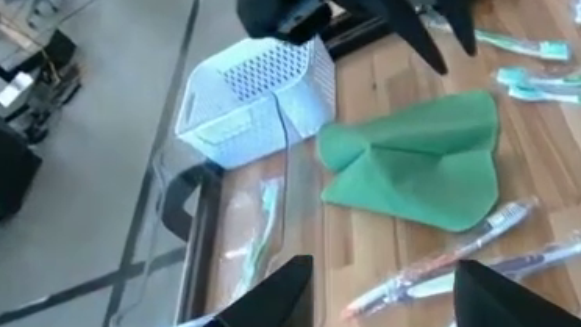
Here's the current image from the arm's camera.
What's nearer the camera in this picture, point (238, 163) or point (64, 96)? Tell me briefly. Checking point (238, 163) against point (64, 96), the one with less depth is point (238, 163).
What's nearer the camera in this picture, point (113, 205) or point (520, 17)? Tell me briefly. Checking point (113, 205) against point (520, 17), the one with less depth is point (520, 17).
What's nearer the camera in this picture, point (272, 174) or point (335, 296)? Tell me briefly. Checking point (272, 174) against point (335, 296), the one with less depth is point (335, 296).
